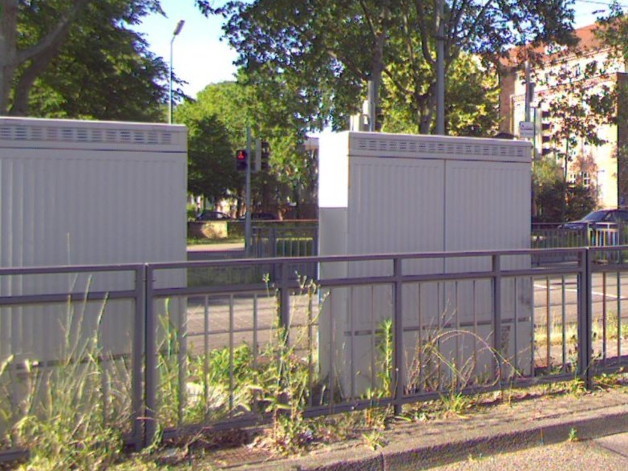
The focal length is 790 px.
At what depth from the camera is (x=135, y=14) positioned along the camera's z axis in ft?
138

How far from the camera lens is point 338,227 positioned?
4.90 m

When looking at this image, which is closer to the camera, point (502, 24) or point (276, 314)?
point (276, 314)

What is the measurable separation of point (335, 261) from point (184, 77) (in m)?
37.5

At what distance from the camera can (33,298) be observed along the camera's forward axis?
4.09 metres

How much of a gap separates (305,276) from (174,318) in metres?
5.15

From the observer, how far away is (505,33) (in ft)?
103

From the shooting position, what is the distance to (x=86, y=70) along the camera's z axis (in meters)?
44.4

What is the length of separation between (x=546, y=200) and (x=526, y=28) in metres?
21.8

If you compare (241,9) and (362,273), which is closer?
(362,273)

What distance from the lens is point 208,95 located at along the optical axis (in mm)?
81115

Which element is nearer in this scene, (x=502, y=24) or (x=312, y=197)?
(x=312, y=197)

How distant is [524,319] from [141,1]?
38.1 m

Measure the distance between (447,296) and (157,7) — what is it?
4098cm

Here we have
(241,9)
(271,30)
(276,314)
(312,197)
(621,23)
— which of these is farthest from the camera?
(621,23)

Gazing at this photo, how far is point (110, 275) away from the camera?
14.8ft

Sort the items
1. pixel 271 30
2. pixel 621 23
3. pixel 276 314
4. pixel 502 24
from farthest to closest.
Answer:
pixel 621 23
pixel 502 24
pixel 271 30
pixel 276 314

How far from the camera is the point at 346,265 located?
496 centimetres

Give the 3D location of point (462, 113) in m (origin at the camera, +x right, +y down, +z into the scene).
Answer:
(8.15, -6.45, 42.73)

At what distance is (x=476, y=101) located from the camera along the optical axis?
4286 cm

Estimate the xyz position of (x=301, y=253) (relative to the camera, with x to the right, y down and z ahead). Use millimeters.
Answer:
(-53, 98, 4514)

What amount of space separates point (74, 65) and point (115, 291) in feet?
129

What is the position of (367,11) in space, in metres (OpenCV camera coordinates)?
(1.57, -6.30, 22.98)
